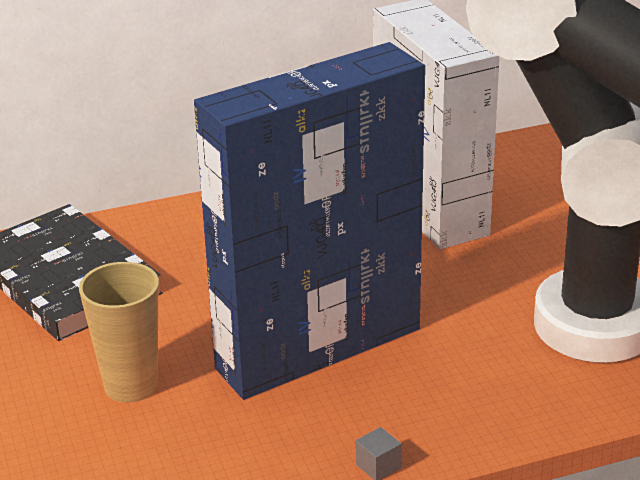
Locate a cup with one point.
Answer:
[123, 327]

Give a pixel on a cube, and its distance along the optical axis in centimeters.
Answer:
(378,454), 117.5 centimeters

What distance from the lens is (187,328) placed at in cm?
136.9

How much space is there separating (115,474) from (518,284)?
45.2 cm

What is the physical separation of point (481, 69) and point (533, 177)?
0.803 feet

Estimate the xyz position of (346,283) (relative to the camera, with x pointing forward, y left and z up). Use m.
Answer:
(1.277, -0.024, -0.039)

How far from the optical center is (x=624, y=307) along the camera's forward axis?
1310mm

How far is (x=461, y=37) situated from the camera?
4.622 ft

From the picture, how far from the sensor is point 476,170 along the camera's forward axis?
143.7 cm

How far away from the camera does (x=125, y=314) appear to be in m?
1.215

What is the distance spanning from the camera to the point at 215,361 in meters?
1.308

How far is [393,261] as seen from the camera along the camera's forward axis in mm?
1296

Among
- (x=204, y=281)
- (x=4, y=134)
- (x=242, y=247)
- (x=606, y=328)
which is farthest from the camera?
(x=4, y=134)

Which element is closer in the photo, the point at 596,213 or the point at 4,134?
the point at 596,213

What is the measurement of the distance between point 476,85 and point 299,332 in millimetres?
306

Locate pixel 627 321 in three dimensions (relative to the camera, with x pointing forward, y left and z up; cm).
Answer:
(130.5, -27.9, -7.4)

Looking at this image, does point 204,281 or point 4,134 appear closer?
point 204,281

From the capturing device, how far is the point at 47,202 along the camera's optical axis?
1.692m

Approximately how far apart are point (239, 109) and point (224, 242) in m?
0.120
